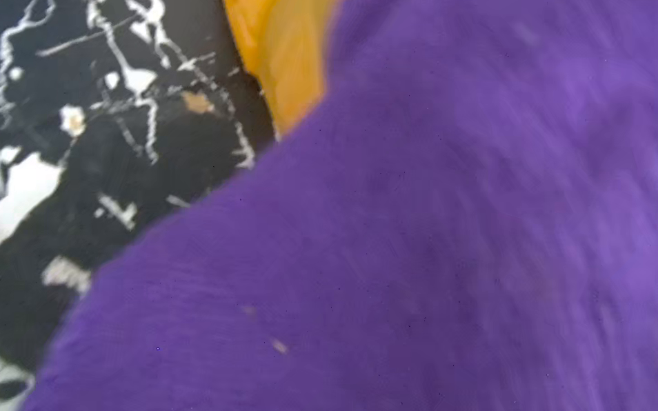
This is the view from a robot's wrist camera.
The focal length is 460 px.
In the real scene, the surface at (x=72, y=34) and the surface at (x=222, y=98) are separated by 1.7 in, point to point.
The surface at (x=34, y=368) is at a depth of 4.8 in.
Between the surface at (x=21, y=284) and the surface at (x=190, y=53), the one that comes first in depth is the surface at (x=21, y=284).
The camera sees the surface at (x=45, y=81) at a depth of 5.4 in.
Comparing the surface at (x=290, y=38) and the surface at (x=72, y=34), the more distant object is the surface at (x=72, y=34).
